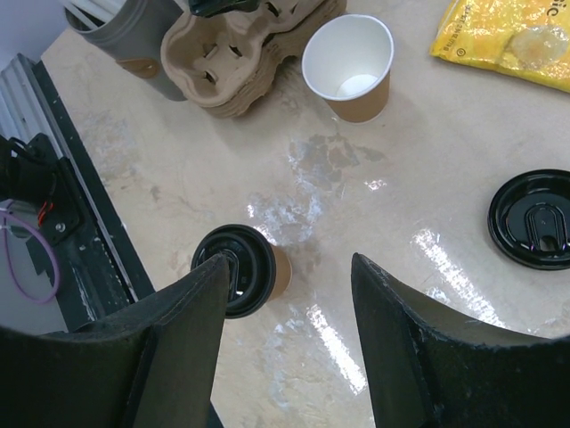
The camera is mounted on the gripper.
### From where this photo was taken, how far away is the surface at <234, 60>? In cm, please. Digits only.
42.2

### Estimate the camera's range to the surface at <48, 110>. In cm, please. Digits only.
61.3

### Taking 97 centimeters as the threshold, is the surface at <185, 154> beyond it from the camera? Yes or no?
no

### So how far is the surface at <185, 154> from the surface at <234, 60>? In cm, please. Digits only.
14.7

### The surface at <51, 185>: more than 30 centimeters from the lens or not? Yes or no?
yes

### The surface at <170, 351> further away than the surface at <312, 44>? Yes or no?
no

